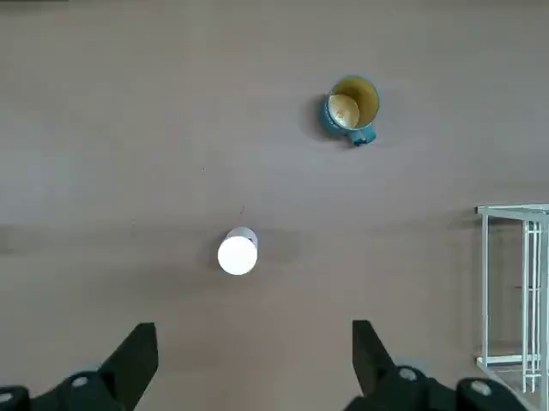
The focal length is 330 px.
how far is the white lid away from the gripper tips ~339 mm
